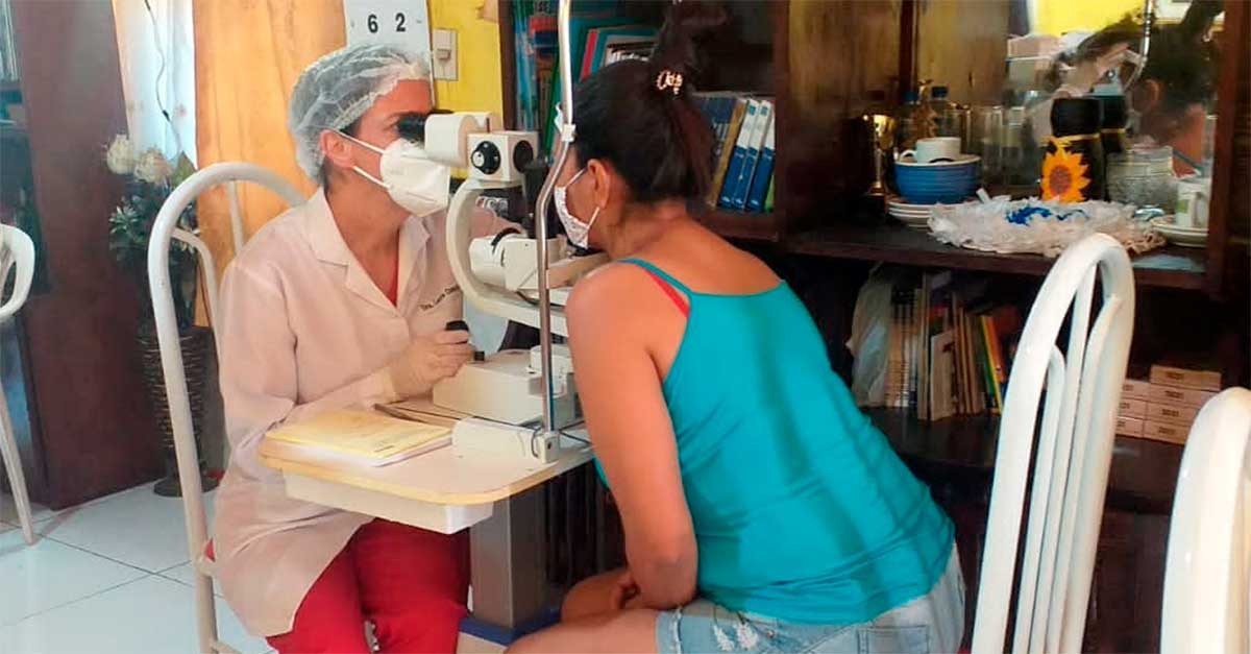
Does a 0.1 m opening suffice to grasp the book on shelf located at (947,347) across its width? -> no
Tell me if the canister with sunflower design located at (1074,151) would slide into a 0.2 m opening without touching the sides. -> yes
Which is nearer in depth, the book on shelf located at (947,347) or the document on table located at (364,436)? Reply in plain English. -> It looks like the document on table is nearer.
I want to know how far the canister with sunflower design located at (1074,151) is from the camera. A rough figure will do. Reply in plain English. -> The camera is 3.0 m from the canister with sunflower design located at (1074,151).
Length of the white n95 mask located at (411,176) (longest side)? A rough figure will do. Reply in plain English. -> About 0.2 m, I think.
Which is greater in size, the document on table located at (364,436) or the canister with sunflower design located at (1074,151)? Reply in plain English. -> That's the document on table.
